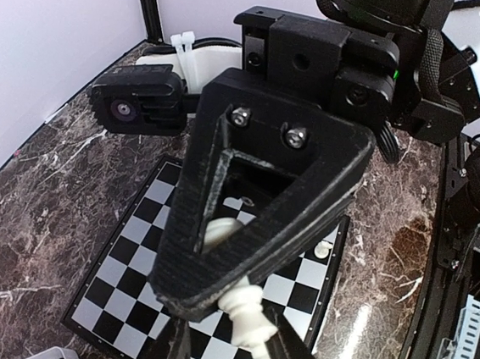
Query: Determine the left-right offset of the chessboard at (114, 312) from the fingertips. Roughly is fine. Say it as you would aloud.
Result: Left thirteen centimetres
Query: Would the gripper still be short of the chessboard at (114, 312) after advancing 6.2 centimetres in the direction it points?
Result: Yes
